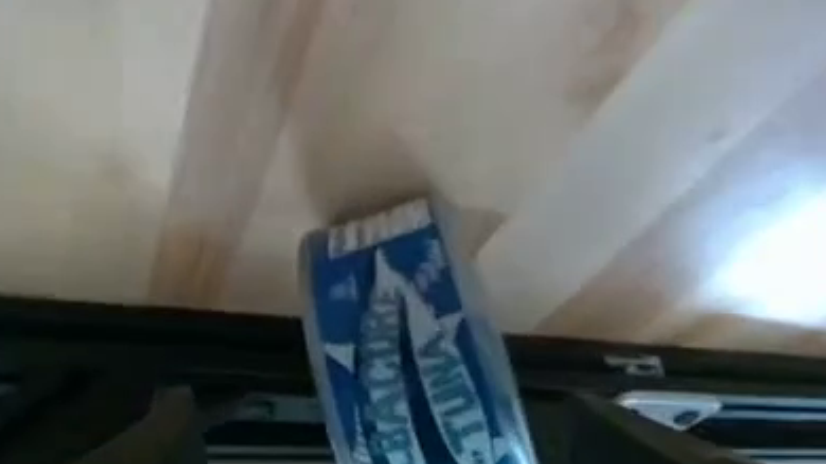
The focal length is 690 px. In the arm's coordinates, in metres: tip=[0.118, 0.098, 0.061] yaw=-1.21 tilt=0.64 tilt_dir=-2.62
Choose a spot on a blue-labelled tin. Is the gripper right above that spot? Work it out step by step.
Blue-labelled tin: at (422, 401)
Spot straight below the gripper: (347, 124)
Error right in the picture ~ 0.009 m
Error up in the picture ~ -0.022 m
Picture right, in the arm's axes = (cos(yaw), sin(yaw)) = (cos(-1.21), sin(-1.21)) = (0.353, -0.936)
Picture up, in the arm's axes = (-sin(yaw), cos(yaw)) = (0.936, 0.353)
Move = error right * picture right + error up * picture up = 0.009 * (0.353, -0.936) + (-0.022) * (0.936, 0.353) = (-0.017, -0.016) m
New position = tip + move = (0.118, 0.098) + (-0.017, -0.016) = (0.101, 0.082) m
Distance to move = sqrt((-0.017)**2 + (-0.016)**2) = 0.023 m
Lined up (within 0.02 m)? 0.023 >= 0.02, so no
